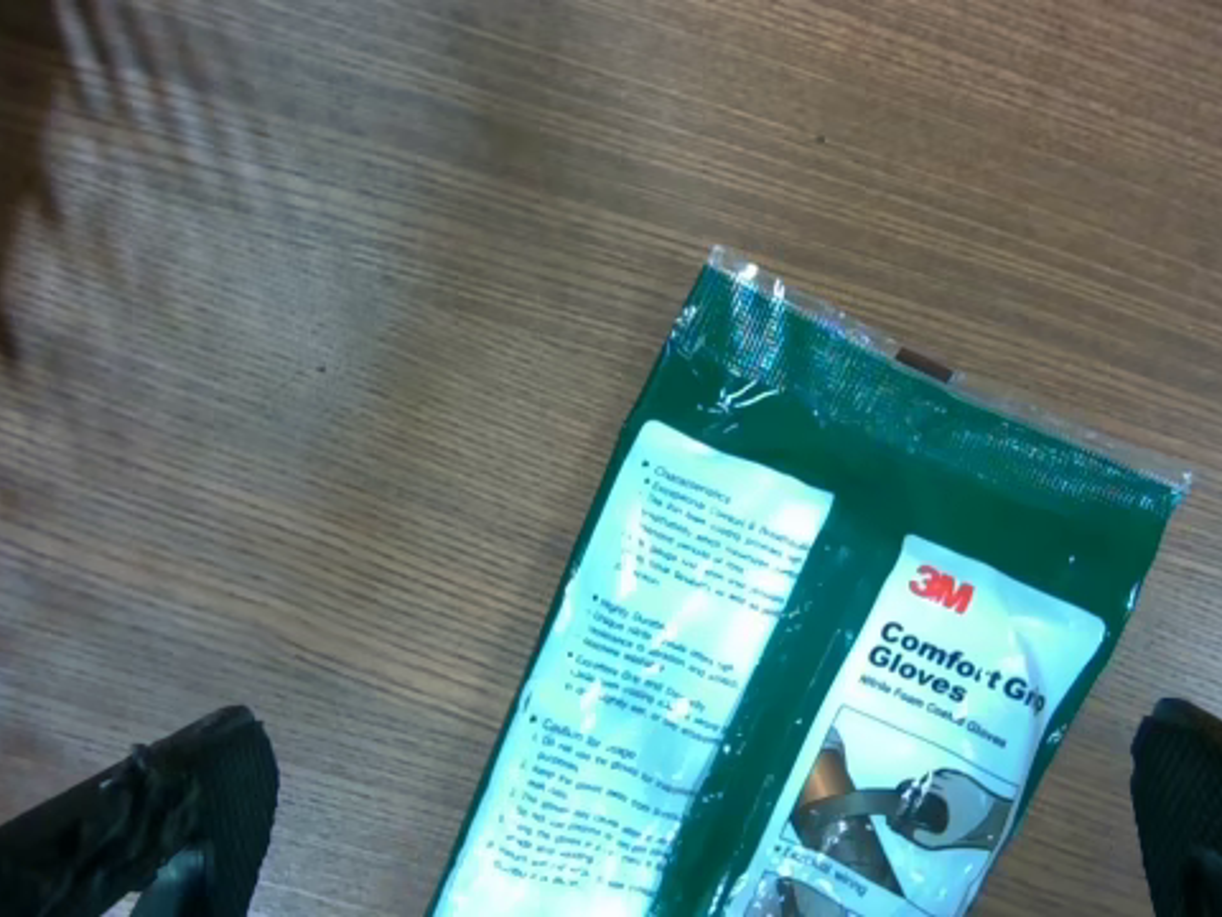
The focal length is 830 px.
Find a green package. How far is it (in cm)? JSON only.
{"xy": [864, 551], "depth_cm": 20.8}
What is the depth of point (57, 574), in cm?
20.8
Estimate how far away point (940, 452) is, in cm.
21.2
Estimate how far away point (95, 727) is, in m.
0.210
